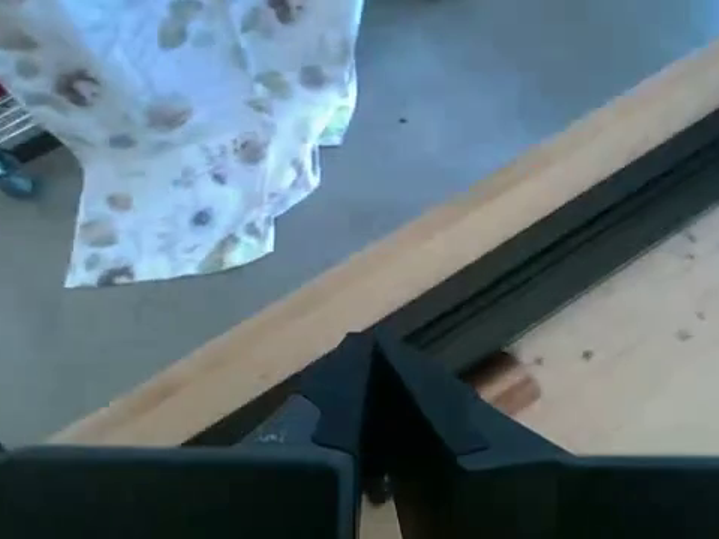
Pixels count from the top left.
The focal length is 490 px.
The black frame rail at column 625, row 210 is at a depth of 4.4in.
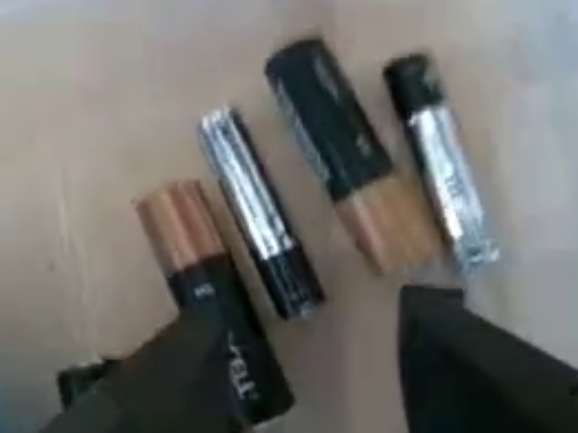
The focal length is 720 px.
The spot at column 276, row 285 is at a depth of 5.7in.
